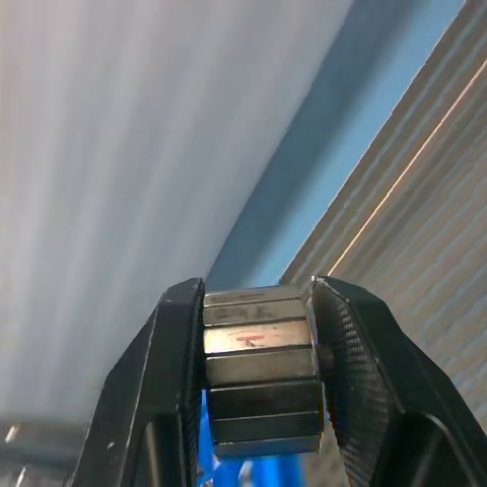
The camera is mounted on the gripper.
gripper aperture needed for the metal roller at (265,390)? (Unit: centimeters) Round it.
roughly 2 cm
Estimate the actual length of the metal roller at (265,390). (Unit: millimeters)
roughly 35 mm
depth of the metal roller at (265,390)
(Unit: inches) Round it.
roughly 3 in
